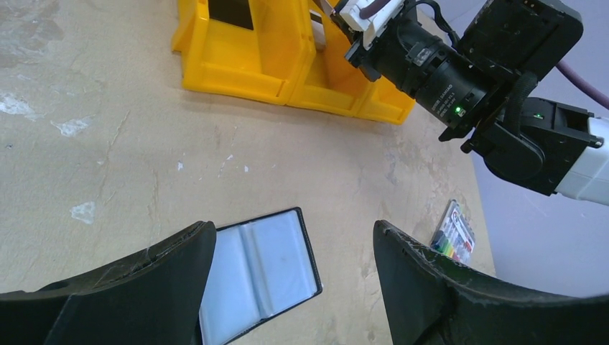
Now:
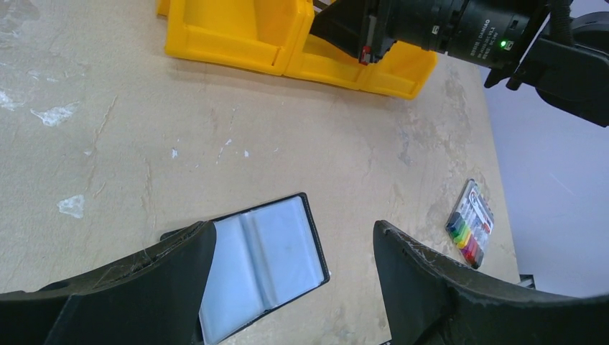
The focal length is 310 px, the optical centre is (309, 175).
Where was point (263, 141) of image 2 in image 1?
[261, 158]
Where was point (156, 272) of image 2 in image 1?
on the gripper
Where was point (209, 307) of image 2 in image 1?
[209, 313]
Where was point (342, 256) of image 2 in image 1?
[334, 269]
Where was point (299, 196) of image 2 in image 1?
[294, 210]
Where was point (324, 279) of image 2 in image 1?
[317, 290]
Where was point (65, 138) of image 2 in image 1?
[80, 148]
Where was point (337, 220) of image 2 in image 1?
[329, 234]
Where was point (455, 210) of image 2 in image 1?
[439, 229]
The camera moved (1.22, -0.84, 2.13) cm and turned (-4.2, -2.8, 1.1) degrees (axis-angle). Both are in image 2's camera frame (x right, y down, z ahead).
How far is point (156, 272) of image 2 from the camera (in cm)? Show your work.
Match in image 1: it moves with the camera, so can't triangulate
Depth by eye ≈ 9.0 cm
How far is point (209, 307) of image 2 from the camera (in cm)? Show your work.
Match in image 1: (209, 313)
Lens distortion: small
Without the rotation = (209, 313) rotated by (4.2, 2.8, -1.1) degrees = (230, 287)
Shift in x = 230 − 209 = 21 px
Pixels from centre = 230 − 309 = -79 px
Depth = (focal length × move right − pixels from centre × move ahead) ÷ shift = (310 × 1.22 − (-79) × 2.13) ÷ 21 = (378.2 − (-168.27)) ÷ 21 = 546.47 ÷ 21 = 26.0 cm
